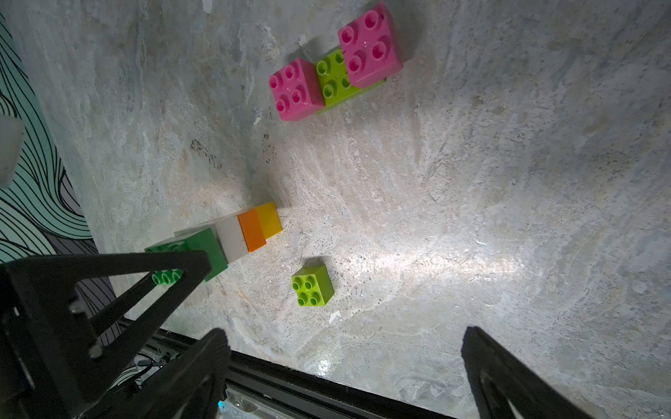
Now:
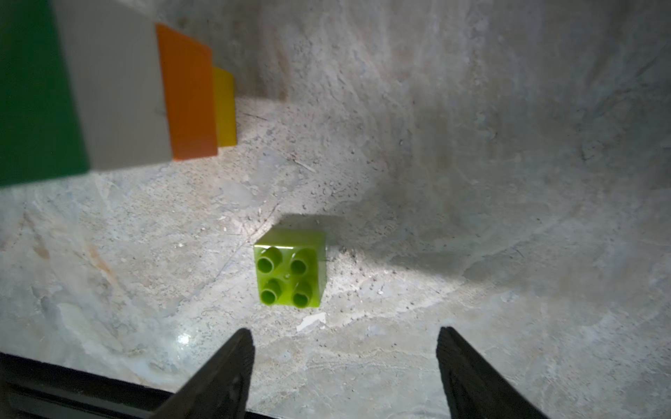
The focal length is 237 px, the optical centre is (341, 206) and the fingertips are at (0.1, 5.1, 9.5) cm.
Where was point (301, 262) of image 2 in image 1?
[308, 282]
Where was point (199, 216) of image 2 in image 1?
[274, 266]
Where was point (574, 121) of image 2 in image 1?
[419, 182]
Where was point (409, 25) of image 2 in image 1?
[328, 162]
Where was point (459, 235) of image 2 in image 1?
[388, 255]
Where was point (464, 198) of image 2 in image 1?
[382, 234]
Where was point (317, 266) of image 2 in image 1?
[316, 284]
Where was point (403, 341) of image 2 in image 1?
[384, 325]
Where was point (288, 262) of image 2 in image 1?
[304, 283]
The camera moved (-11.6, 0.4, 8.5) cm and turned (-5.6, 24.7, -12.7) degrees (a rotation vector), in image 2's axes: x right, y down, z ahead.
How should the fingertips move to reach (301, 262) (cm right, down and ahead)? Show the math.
In image 1: (308, 282)
Lens distortion: small
Without the rotation = (308, 282) rotated by (5.6, -24.7, 12.7) degrees = (175, 246)
Parallax in x = 175 - 301 = -126 px
Pixels from centre = 175 - 341 = -166 px
Depth = (focal length · move right - pixels from centre · move ahead) / parallax = (237 · (-11.6) - (-166) · 8.5) / (-126) = (-2749.2 - (-1411)) / (-126) = -1338.2 / (-126) = 10.6 cm
Right of the camera ≈ -1.8 cm
Down from the camera ≈ 2.3 cm
From the fingertips = (right, down, depth) - fingertips = (-1.8, 2.3, 10.6) - (0.1, 5.1, 9.5) = (-1.9, -2.8, 1.1) cm
Would closing now pinch that exact spot? no
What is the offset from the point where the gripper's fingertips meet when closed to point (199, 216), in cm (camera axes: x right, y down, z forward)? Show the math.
In image 1: (274, 266)
Lens distortion: small
Without the rotation = (274, 266) rotated by (5.6, -24.7, 12.7) degrees = (129, 221)
Parallax in x = 129 - 199 = -70 px
Pixels from centre = 129 - 341 = -212 px
Depth = (focal length · move right - pixels from centre · move ahead) / parallax = (237 · (-11.6) - (-212) · 8.5) / (-70) = (-2749.2 - (-1802)) / (-70) = -947.2 / (-70) = 13.5 cm
Right of the camera = (x - centre x) · depth / focal length = (199 - 341) · 13.5 / 237 = -8.1 cm
Down from the camera = (y - centre y) · depth / focal length = (216 - 206) · 13.5 / 237 = 0.6 cm
From the fingertips = (right, down, depth) - fingertips = (-8.1, 0.6, 13.5) - (0.1, 5.1, 9.5) = (-8.2, -4.5, 4.0) cm
Would closing now pinch that exact spot? no
